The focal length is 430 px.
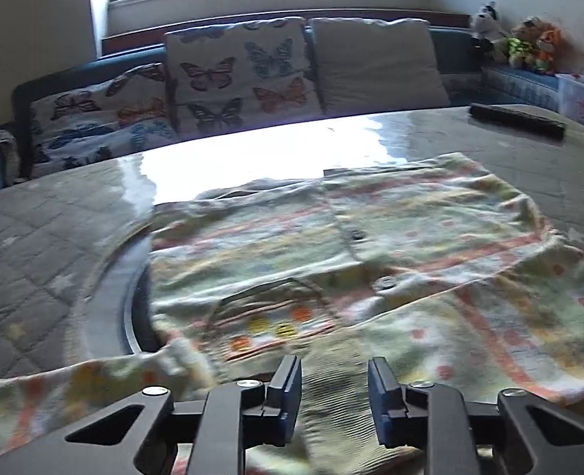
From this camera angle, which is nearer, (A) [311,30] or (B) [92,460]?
(B) [92,460]

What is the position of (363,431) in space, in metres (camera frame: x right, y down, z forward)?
(0.030, 0.085, 0.171)

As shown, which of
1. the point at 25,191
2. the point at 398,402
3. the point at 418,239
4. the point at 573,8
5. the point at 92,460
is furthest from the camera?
the point at 573,8

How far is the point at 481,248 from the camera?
0.311 m

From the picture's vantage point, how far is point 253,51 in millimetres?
1676

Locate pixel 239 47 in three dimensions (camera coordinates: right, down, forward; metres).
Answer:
(-0.233, -0.797, 1.657)

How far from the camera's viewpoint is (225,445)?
7.3 cm

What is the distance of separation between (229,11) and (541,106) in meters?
1.805

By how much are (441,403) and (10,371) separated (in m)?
0.277

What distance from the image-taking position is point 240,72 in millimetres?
1681

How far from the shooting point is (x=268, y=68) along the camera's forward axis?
170.7 centimetres

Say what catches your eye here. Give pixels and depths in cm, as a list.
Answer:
- ribbed collar [338,411]: 18.4 cm

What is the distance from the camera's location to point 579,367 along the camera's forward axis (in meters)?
0.195

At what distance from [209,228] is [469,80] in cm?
208.9

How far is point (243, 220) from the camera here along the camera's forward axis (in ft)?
1.244

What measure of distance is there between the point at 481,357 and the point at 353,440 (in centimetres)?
8.9

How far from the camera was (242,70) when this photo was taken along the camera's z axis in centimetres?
168.1

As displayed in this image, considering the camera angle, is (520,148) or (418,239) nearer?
(418,239)
